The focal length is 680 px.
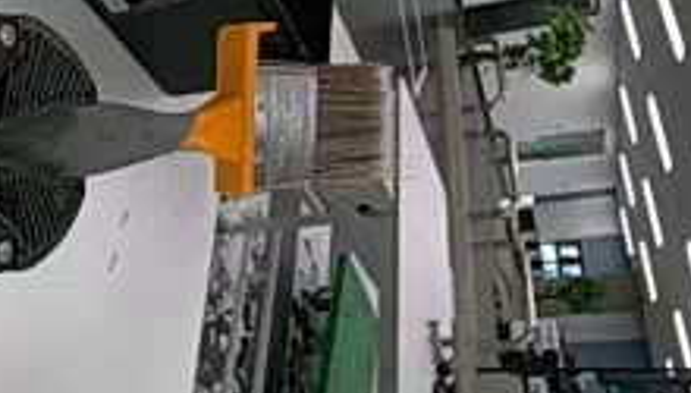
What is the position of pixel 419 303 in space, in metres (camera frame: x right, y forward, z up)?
(0.165, 1.598, -0.240)

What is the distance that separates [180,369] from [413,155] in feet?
4.083

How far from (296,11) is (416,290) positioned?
3.479 feet

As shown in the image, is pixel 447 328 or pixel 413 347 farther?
pixel 447 328

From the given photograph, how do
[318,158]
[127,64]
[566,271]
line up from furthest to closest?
[566,271]
[127,64]
[318,158]

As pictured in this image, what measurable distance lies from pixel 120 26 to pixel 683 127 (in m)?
8.666

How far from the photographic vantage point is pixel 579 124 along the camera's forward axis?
413.81 inches

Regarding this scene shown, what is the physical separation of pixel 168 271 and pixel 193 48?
0.187 m

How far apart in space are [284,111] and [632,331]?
13349 millimetres

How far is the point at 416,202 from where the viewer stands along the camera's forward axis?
5.608ft

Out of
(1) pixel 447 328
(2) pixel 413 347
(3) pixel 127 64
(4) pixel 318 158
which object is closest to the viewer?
(4) pixel 318 158

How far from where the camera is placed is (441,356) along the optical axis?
172.2 cm

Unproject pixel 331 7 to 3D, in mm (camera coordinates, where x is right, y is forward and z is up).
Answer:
(-13, 605, 171)

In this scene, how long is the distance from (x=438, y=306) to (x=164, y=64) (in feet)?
4.378

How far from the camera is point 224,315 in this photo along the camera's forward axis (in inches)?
87.58

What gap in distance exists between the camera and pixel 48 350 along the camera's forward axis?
1.405ft

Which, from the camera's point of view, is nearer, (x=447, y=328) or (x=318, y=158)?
(x=318, y=158)

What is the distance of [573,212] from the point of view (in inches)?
481.66

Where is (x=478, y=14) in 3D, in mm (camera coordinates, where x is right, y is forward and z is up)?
(1904, 9733, 2629)

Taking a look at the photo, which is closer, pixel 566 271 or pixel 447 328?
pixel 447 328

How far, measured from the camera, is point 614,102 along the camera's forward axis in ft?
33.274

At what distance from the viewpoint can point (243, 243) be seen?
239.6 cm

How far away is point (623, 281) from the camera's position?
1243.3cm
